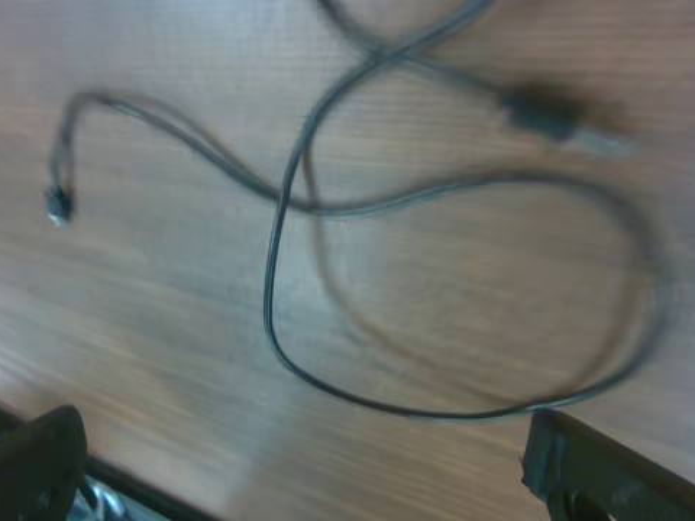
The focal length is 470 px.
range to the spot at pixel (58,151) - 8.9 in
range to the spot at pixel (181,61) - 6.7 in
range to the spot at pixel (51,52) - 7.6 in
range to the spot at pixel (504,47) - 5.0 in
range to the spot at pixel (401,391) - 8.5 in
